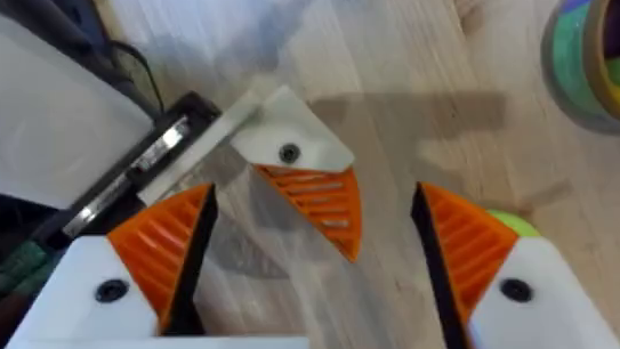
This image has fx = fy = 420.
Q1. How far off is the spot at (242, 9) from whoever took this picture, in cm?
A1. 35.9 cm.

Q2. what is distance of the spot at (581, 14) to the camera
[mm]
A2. It's 266 mm away.

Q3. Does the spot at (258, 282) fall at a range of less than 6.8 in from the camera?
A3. No.

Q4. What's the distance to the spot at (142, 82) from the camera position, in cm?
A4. About 38.0 cm from the camera.

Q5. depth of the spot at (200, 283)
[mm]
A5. 409 mm.

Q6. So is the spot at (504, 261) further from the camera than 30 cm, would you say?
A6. No.

